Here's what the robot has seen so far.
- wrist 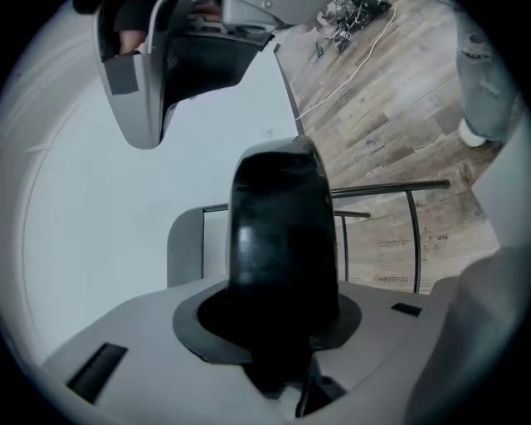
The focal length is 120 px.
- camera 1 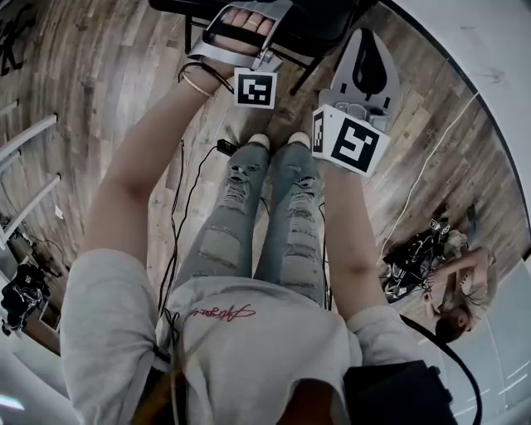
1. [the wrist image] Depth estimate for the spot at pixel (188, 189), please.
53.9 cm.
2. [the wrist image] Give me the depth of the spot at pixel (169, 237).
36.5 cm.
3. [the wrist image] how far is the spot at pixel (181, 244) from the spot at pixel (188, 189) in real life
30.3 cm.
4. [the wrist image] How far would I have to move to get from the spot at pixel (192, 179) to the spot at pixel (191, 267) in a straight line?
42.4 cm.
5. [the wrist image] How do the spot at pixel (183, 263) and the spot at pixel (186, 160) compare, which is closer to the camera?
The spot at pixel (183, 263).
